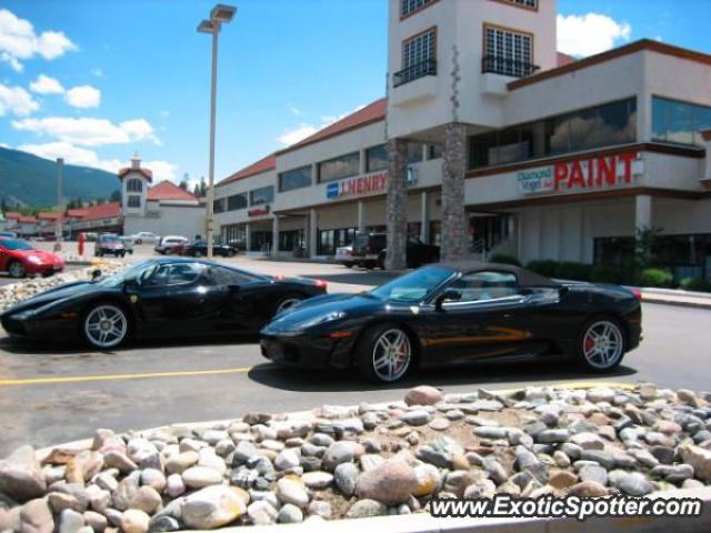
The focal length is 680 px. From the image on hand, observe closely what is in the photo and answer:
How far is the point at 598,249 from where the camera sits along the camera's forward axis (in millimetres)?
28469

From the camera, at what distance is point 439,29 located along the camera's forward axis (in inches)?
1156

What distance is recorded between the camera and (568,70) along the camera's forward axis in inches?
1039

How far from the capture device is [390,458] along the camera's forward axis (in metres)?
4.16

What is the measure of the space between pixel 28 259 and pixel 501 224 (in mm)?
20995

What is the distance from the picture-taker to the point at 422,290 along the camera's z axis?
7.41 m

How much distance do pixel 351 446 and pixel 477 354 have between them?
3431 mm

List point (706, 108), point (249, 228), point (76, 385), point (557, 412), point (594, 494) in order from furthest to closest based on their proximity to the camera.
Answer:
point (249, 228), point (706, 108), point (76, 385), point (557, 412), point (594, 494)

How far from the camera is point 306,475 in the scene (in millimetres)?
3875

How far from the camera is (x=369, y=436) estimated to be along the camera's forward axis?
4.54 m

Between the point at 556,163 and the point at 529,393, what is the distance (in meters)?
22.1

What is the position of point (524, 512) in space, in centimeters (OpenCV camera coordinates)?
(87, 126, 350)

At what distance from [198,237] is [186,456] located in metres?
75.8

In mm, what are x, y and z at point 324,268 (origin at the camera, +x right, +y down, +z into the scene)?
(-1515, 83, 33812)

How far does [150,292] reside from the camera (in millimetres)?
9125

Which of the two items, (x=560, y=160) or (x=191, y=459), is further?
(x=560, y=160)

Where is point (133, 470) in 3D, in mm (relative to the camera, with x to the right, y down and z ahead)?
(-1257, 1157, 3869)

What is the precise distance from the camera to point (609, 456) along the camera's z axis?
419 cm

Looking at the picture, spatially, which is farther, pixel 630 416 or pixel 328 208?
pixel 328 208

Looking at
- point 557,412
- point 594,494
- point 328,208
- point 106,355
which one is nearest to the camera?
point 594,494

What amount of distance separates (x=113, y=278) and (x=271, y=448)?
594 cm

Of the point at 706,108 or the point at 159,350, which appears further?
the point at 706,108

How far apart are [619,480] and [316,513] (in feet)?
5.73
